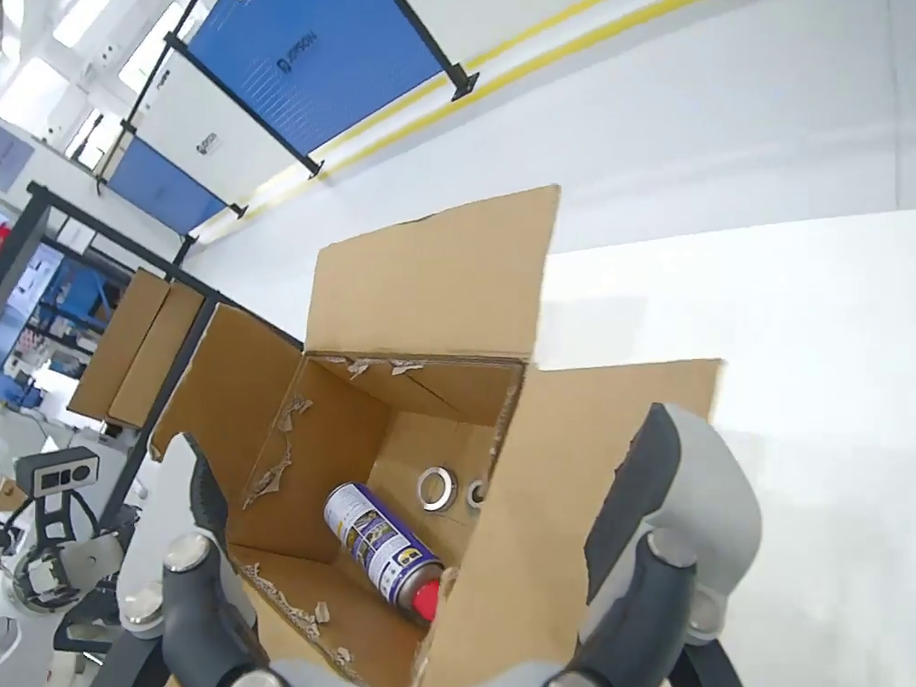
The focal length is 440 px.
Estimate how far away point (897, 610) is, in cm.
24.4
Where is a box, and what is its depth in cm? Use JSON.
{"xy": [415, 372], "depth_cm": 40.0}
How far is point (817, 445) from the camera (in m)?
0.30
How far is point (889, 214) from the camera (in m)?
0.33
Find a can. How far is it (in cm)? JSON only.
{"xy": [399, 566], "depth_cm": 40.9}
